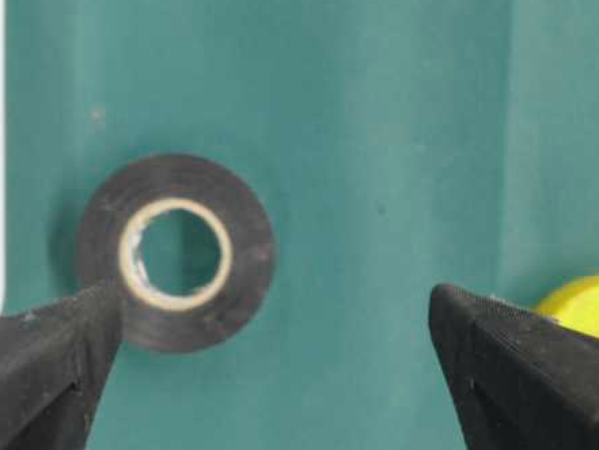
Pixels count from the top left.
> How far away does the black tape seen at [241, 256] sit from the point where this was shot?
Approximately 28.5 centimeters
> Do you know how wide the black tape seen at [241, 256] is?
Approximately 6.5 centimeters
